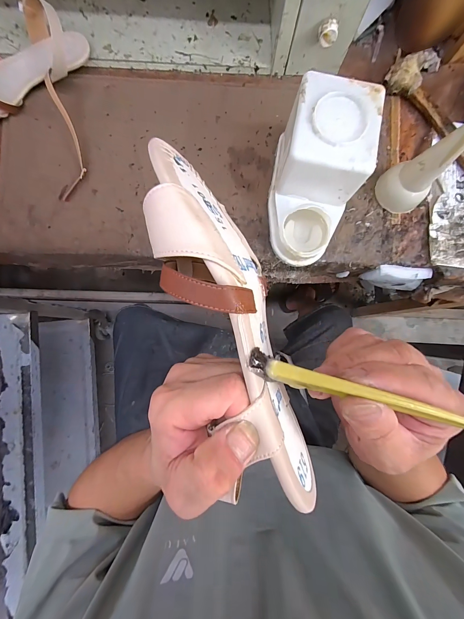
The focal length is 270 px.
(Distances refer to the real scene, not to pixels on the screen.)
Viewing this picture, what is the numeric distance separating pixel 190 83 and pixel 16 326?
23.99 inches

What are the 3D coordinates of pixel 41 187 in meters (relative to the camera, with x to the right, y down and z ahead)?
(-0.281, -0.180, 0.391)

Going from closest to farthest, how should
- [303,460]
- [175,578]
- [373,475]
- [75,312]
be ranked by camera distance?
[303,460], [175,578], [373,475], [75,312]

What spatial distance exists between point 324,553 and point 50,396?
0.87 meters

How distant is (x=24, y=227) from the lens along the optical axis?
388 millimetres

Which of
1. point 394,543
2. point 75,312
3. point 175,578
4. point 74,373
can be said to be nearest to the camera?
point 175,578

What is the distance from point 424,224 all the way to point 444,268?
7.5 cm

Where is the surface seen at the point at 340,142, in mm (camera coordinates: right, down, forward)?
(122, -187, 298)

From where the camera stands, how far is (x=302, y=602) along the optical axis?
18.7cm

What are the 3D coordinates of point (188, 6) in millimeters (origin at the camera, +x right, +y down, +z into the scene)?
(-70, -487, 428)

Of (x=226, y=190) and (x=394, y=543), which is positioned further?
(x=226, y=190)

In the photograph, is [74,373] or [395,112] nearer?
[395,112]

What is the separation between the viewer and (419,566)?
21.2 centimetres

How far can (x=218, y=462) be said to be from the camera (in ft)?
0.40

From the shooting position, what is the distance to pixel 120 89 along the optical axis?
1.366ft

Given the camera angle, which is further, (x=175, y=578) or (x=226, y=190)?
(x=226, y=190)

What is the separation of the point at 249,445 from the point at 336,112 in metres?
0.35

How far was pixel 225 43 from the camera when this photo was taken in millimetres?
423

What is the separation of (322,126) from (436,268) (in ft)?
0.92

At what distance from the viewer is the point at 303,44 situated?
38.9cm

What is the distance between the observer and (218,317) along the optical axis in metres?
1.08

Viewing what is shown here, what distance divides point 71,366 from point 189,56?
33.75 inches

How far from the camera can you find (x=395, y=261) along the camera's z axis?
0.41 m
